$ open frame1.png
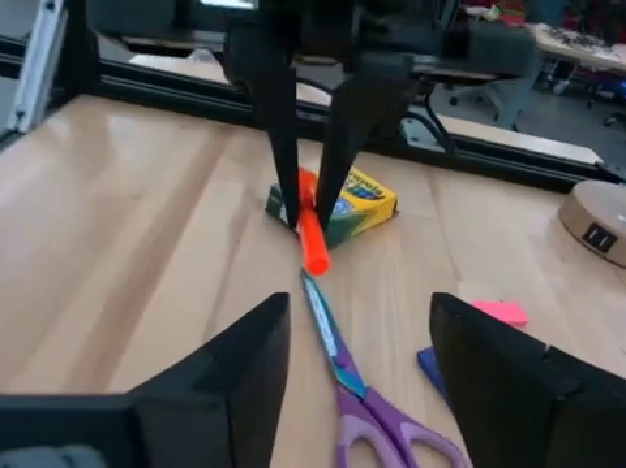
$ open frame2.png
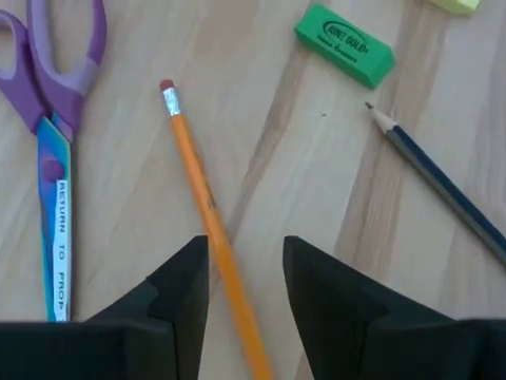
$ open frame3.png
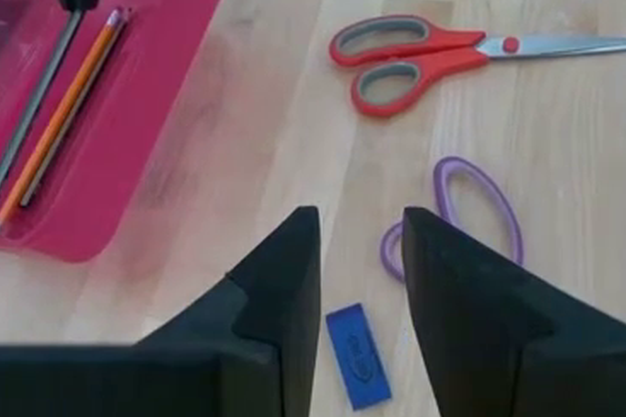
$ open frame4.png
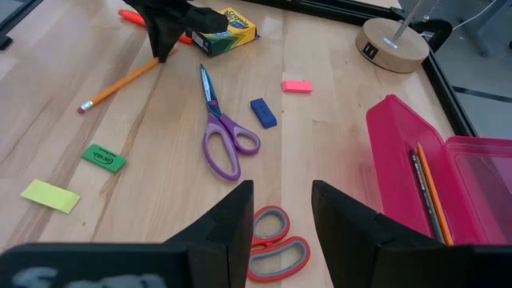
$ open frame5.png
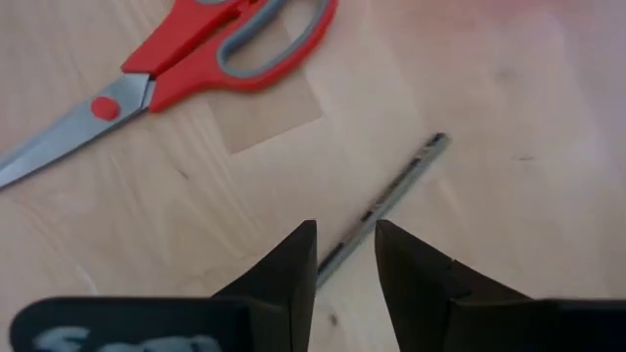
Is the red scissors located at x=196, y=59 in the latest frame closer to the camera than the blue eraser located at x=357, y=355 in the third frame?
Yes
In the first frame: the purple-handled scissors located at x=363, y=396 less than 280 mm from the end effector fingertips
Yes
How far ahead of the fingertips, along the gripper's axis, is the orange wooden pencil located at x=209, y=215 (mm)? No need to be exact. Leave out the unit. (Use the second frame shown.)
39
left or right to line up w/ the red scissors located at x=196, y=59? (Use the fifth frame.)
left
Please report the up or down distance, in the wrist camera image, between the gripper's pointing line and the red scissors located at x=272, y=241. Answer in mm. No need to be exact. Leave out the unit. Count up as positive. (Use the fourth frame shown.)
-133
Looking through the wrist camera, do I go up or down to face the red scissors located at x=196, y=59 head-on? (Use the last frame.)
up
